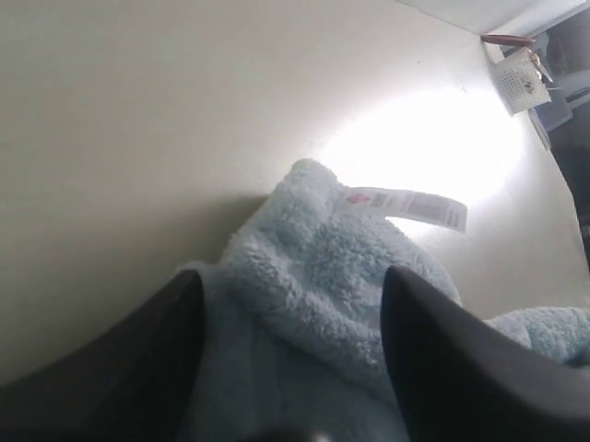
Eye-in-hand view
Input: distance from camera to the surface at (187,20)?
(A) 10.3 cm
(B) 20.5 cm
Output: (B)
Input: The surface at (364,128) vs the white tag @ (406,204): is the first one farther from the camera?
(A) No
(B) Yes
Output: (B)
Input: how far is the surface at (364,128) from the white tag @ (406,204) in real life
(A) 16.2 cm
(B) 32.1 cm
Output: (A)
Input: Is the surface at (311,322) nearer the camera than the surface at (276,44) is?
(A) Yes
(B) No
Output: (A)
Input: Which has the larger depth value, the surface at (379,178) or the surface at (568,116)?
(A) the surface at (568,116)
(B) the surface at (379,178)
Output: (A)
Input: distance the surface at (311,322) and the surface at (568,116)
(A) 1127.9 cm
(B) 534.8 cm
(C) 253.5 cm
(D) 120.2 cm
Output: (C)
